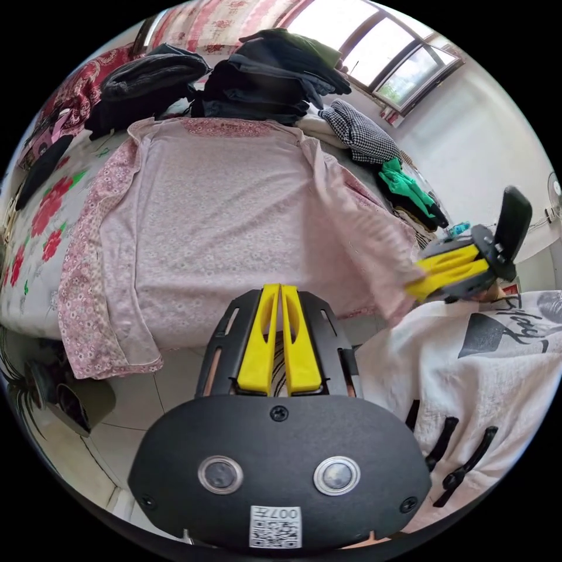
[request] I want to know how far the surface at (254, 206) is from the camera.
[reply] 28.7 centimeters
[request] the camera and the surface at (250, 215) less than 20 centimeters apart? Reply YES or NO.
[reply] NO
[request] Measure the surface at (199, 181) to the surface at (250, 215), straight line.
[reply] 13.6 centimeters
